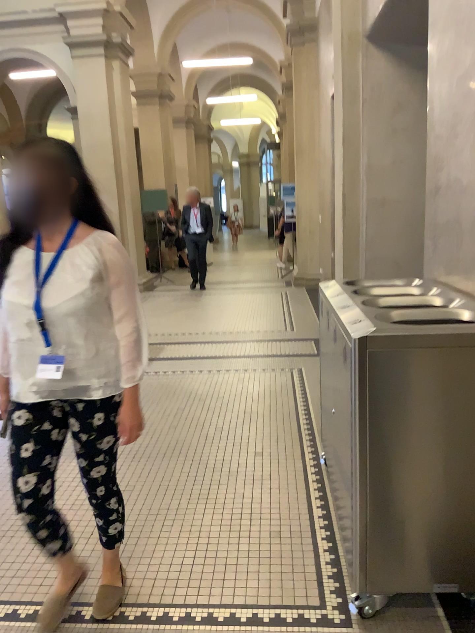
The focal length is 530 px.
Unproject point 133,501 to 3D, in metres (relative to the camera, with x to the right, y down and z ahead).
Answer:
(-0.50, 0.94, 2.58)

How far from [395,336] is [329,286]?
4.14 feet

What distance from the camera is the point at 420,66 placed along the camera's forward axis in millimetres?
4207

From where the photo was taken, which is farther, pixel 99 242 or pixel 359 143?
pixel 359 143

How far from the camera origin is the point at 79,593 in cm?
196

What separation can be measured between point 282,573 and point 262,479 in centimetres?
72

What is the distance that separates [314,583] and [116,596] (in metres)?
0.73

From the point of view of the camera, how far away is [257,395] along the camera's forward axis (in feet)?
13.0

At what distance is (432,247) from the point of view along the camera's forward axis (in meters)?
2.68

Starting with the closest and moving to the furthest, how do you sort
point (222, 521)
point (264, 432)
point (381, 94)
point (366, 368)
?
point (366, 368), point (222, 521), point (264, 432), point (381, 94)

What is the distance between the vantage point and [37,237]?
1728mm

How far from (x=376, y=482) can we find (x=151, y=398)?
2653mm

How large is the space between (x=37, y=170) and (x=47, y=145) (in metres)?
0.08

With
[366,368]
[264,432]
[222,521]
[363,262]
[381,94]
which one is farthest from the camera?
[363,262]

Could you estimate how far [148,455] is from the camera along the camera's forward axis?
3.08 metres

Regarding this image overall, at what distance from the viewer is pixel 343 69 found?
4.73 m

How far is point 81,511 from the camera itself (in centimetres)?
198

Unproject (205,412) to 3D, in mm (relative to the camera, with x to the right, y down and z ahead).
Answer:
(-220, 732, 3719)

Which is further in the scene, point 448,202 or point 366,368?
point 448,202

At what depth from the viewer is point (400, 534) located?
1.73m

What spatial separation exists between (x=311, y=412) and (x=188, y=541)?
154 cm

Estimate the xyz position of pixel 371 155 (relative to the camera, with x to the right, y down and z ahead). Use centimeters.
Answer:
(116, -133, 453)

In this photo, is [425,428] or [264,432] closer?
[425,428]
